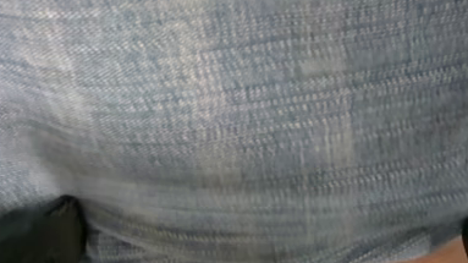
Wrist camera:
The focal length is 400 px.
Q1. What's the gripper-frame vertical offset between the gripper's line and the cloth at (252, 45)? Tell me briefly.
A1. A correction of 43 millimeters up.

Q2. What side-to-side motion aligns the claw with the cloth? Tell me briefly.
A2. From here, 4 millimeters left.

